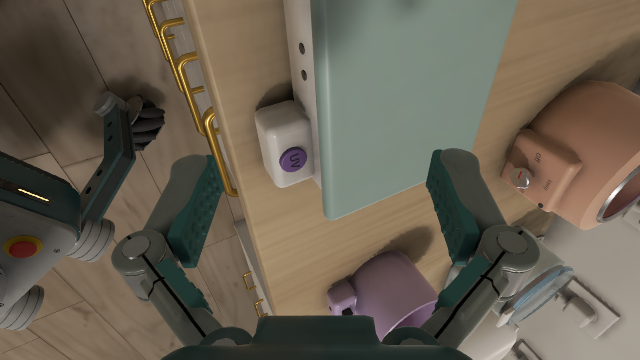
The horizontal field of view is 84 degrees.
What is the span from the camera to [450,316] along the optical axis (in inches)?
2.99

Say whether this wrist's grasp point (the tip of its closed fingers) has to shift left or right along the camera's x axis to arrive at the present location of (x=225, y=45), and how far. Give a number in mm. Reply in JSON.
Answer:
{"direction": "left", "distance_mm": 52}

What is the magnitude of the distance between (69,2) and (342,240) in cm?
81.5

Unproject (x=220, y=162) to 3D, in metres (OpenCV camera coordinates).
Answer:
(-0.103, -0.018, 0.369)

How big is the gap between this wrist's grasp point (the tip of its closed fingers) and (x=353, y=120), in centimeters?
6.9

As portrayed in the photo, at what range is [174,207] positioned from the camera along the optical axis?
0.10 metres

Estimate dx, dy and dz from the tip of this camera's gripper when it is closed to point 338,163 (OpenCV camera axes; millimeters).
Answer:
(9, -5, 76)

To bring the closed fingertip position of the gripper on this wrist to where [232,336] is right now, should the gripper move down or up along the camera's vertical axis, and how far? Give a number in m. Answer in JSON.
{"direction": "down", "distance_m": 0.035}

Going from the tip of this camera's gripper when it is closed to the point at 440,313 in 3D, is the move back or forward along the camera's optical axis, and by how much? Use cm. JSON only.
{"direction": "back", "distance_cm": 4.3}

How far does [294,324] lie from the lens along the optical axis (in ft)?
0.21

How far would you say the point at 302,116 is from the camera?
213 mm

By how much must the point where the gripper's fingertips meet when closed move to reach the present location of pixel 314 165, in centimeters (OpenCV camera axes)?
(-0.5, -0.6, 11.7)

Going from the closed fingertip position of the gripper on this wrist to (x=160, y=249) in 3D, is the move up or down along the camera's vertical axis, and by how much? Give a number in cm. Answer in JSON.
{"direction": "down", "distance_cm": 2.1}

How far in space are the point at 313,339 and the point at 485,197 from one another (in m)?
0.06

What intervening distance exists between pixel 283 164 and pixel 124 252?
136 mm

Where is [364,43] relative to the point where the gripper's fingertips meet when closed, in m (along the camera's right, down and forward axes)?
(0.018, -0.056, 0.037)

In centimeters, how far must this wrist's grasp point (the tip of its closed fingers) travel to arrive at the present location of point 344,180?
8.8

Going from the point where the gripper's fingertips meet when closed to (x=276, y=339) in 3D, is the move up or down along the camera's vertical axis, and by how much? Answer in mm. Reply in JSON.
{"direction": "down", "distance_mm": 32}

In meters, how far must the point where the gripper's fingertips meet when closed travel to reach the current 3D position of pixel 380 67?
0.07

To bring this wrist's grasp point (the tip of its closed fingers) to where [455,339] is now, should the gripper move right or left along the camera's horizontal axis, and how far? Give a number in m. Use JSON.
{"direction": "right", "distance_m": 0.027}
